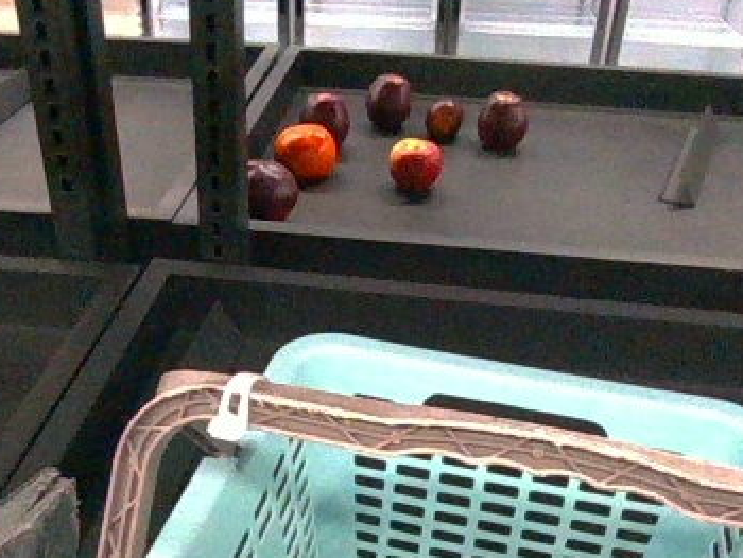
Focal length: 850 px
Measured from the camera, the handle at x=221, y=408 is 29 cm away.
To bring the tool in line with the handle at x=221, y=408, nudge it left.
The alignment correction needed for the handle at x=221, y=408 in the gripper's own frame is 5 cm left and 10 cm down.
